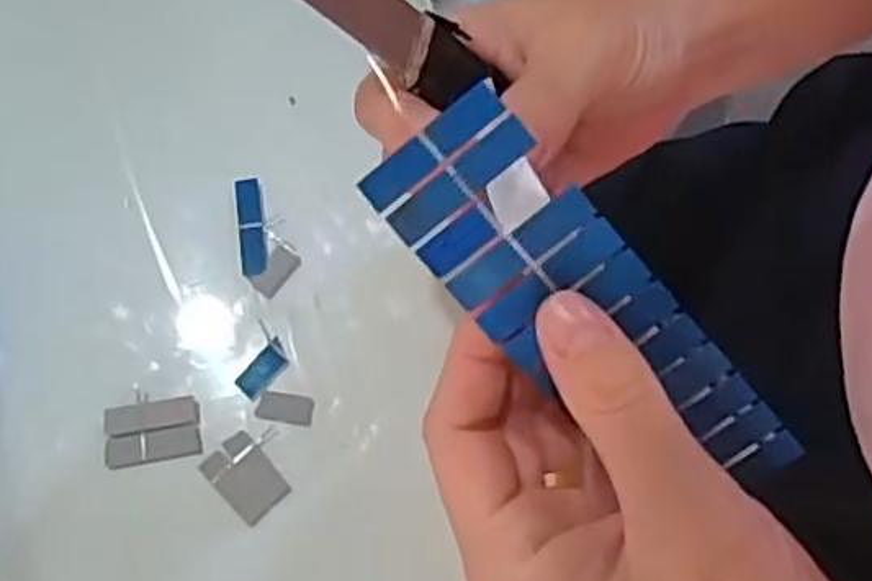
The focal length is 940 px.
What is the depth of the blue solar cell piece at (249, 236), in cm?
36.3
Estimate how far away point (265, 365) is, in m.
0.341
